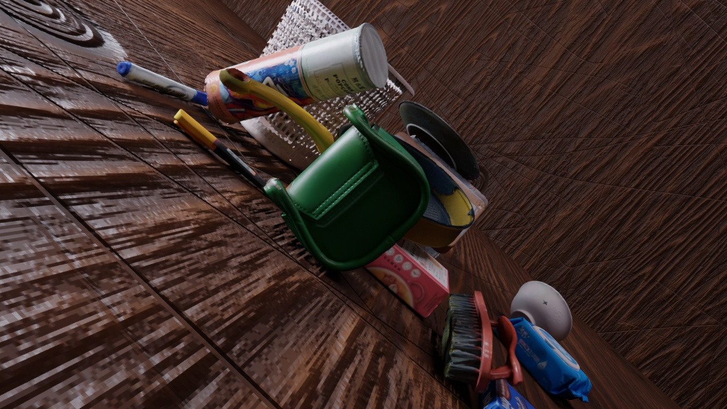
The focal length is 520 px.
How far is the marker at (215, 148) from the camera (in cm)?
52.4
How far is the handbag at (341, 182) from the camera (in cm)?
48.5
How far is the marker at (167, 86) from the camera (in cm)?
57.6
